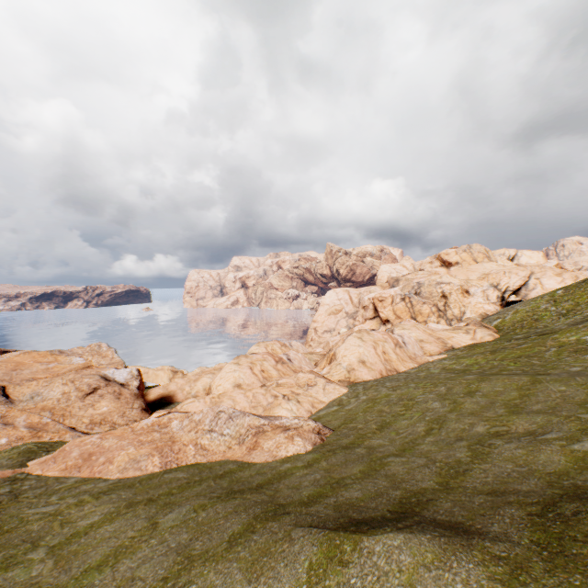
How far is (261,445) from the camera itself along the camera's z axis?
1712 cm

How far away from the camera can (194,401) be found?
2620cm

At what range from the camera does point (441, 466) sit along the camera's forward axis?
1128cm

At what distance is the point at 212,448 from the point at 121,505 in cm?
604

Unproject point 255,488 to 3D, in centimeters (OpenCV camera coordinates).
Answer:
(-154, 787, 1191)

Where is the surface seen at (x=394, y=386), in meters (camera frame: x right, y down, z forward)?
(9.01, 8.27, 26.34)

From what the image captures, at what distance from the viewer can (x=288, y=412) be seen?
972 inches

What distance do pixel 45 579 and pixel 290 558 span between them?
7.77m

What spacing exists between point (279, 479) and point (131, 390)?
2846 cm

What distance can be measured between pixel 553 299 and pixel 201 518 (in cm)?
6962

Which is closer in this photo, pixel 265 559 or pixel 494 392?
pixel 265 559

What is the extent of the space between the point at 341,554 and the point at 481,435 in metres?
11.5

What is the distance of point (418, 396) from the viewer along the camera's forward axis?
869 inches

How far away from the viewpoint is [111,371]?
1441 inches

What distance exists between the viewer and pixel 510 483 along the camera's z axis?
8938 mm

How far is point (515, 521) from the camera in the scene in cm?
643

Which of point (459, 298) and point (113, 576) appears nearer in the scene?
point (113, 576)

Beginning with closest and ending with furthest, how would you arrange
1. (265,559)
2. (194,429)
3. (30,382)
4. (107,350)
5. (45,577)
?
(265,559), (45,577), (194,429), (30,382), (107,350)

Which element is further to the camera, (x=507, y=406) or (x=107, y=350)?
(x=107, y=350)

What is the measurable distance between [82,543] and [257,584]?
7806 millimetres

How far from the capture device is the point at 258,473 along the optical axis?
13.9 m

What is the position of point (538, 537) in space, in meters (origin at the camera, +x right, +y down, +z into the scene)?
(4.74, 4.73, 5.70)

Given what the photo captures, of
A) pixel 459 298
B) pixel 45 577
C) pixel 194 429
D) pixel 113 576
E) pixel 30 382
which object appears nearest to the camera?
pixel 113 576
